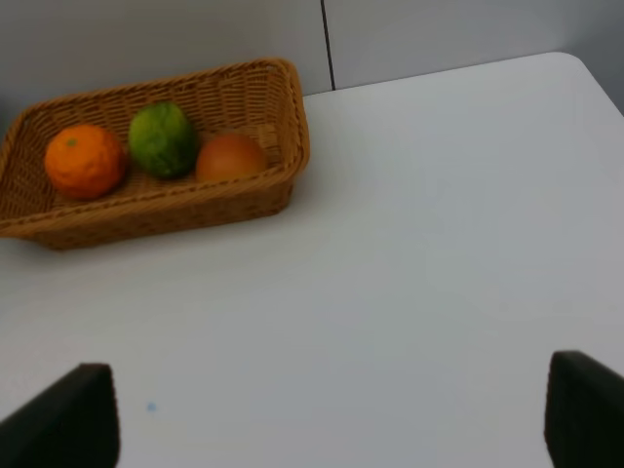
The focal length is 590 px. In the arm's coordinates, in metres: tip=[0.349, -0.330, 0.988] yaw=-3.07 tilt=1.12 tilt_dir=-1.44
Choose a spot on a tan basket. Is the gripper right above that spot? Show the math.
Tan basket: at (147, 217)
Going straight down, the gripper lands: below the image
Gap right in the image ≈ -0.178 m
Gap up in the image ≈ 0.301 m
Image right, in the arm's axes = (cos(yaw), sin(yaw)) = (cos(-3.07), sin(-3.07)) = (-0.997, -0.072)
Image up, in the arm's axes = (-sin(yaw), cos(yaw)) = (0.072, -0.997)
Move = gap right × image right + gap up × image up = -0.178 × (-0.997, -0.072) + 0.301 × (0.072, -0.997) = (0.199, -0.287) m
New position = tip + move = (0.349, -0.330) + (0.199, -0.287) = (0.548, -0.617) m
Length of the move = √(0.199² + (-0.287)²) = 0.349 m
Lined up (within 0.02 m)? 0.349 ≥ 0.02, so no
